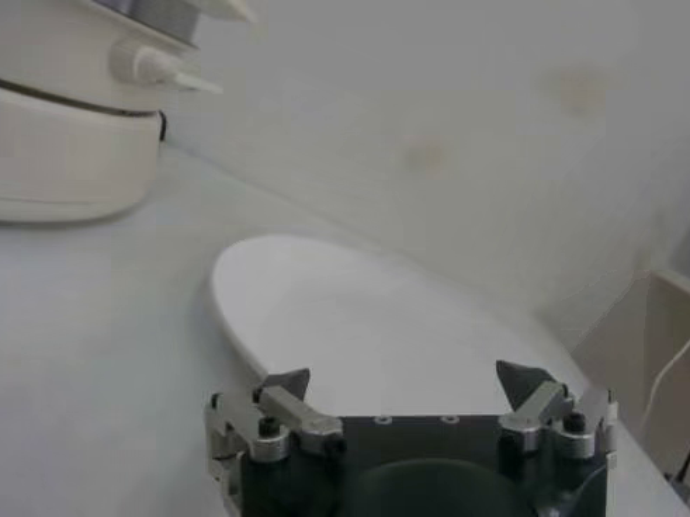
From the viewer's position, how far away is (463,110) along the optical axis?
639 millimetres

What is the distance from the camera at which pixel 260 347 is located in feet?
0.881

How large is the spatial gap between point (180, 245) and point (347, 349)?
17.1 centimetres

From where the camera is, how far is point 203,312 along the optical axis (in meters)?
0.321

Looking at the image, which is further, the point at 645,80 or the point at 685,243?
the point at 685,243

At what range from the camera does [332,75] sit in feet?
2.097

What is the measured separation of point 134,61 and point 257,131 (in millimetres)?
375

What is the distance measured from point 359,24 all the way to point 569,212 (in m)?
0.403

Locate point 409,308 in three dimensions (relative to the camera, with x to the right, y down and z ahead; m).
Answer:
(0.065, 0.050, 0.459)

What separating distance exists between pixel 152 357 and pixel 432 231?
500 millimetres

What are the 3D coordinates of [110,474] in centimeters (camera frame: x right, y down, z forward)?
(-9.1, 8.4, 18.6)

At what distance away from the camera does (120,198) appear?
36.9 cm

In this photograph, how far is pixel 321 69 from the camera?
25.12 inches

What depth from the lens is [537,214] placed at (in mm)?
673

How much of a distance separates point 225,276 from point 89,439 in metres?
0.141

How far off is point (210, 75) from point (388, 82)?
0.801 ft

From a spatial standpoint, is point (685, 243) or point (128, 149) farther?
point (685, 243)

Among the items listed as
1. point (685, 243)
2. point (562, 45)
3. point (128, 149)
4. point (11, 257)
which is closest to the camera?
point (11, 257)

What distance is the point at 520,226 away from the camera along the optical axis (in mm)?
680

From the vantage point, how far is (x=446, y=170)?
66.4cm

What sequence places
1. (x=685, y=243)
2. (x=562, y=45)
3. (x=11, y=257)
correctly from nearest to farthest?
(x=11, y=257) → (x=562, y=45) → (x=685, y=243)

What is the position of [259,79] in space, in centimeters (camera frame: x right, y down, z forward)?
(-11.6, -24.5, 64.9)

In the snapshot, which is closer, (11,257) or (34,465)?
(34,465)
